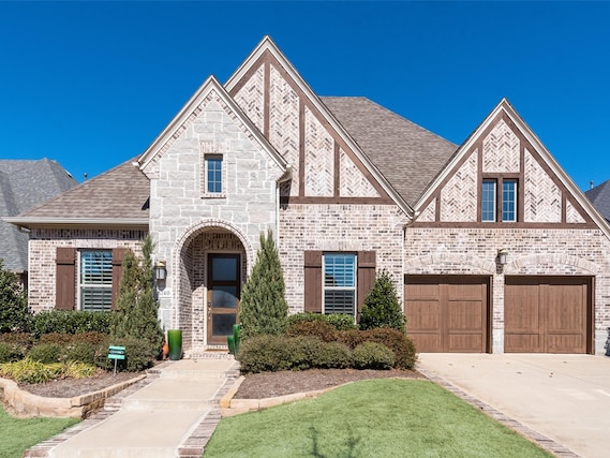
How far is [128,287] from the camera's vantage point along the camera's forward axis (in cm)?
1171

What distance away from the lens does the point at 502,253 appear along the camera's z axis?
14.7 meters

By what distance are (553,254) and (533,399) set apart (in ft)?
25.5

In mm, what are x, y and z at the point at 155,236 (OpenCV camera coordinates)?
(-3966, 198, 12339)

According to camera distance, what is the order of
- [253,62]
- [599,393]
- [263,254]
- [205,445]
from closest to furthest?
[205,445] → [599,393] → [263,254] → [253,62]

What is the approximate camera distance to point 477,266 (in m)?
15.0

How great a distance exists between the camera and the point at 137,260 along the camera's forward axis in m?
12.0

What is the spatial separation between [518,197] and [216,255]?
9911mm

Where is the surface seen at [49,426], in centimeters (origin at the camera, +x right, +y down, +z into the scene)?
(-401, 310, 731)

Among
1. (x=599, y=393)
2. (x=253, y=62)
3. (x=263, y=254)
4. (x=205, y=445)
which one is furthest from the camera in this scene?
(x=253, y=62)

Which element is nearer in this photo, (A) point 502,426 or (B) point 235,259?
(A) point 502,426

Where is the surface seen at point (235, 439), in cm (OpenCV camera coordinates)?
(-96, 289, 637)

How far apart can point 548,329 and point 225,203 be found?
11.3 metres

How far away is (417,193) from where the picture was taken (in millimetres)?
16038

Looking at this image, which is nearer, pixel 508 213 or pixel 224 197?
pixel 224 197

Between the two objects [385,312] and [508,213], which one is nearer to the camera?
[385,312]

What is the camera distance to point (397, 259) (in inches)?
527

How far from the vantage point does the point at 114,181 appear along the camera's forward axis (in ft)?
47.9

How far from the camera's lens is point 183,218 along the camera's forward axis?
12.4 metres

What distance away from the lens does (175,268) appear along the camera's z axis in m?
12.2

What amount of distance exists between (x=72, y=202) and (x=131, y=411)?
7.69 metres

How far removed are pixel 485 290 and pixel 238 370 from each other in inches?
352

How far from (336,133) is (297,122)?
3.96 feet
